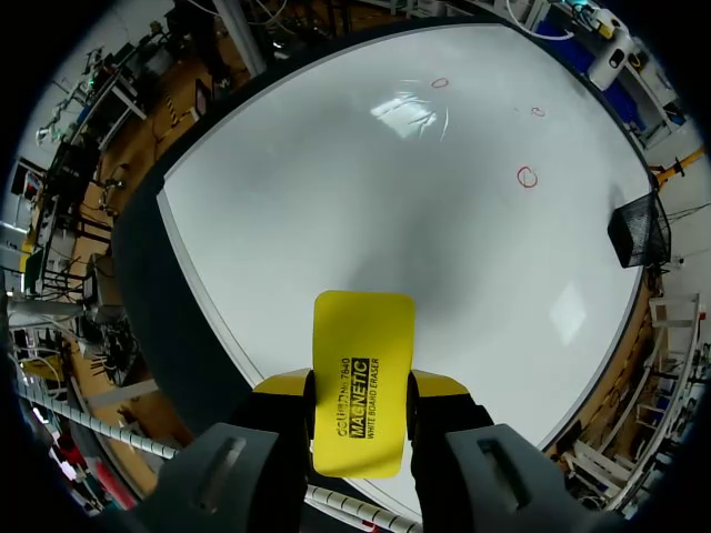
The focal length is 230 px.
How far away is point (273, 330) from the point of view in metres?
0.19

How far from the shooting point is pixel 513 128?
206 millimetres

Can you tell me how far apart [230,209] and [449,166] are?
22.3cm

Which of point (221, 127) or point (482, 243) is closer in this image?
point (482, 243)

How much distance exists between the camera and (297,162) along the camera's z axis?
0.21m

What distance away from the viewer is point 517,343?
178 mm

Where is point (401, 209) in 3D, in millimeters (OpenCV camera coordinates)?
(35, -55, 198)

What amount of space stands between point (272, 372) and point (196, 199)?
208mm

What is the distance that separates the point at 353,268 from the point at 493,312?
0.429ft

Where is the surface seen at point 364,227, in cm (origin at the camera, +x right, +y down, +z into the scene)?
(0.3, -3.8, 19.7)

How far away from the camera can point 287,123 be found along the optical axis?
21.7 centimetres

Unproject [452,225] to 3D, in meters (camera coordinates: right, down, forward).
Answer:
(0.081, -0.041, 0.194)

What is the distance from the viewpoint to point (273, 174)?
20.9 cm

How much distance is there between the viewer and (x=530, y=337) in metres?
0.18

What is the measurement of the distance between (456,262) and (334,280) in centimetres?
10.4

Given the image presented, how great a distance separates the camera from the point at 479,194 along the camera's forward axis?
0.20 m

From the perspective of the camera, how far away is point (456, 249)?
0.627ft

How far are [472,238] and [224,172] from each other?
0.872 ft

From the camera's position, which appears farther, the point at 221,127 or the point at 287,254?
the point at 221,127

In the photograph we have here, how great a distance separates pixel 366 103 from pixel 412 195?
5.11 inches
